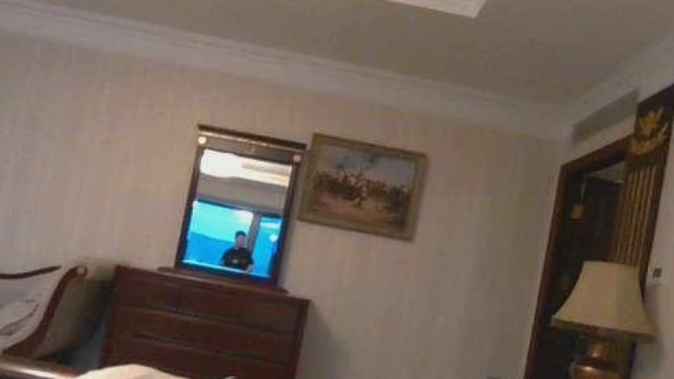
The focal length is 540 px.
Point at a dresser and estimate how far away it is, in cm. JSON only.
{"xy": [204, 329], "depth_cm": 310.3}
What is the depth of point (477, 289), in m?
3.684
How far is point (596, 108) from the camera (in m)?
3.351
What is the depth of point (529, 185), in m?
3.730
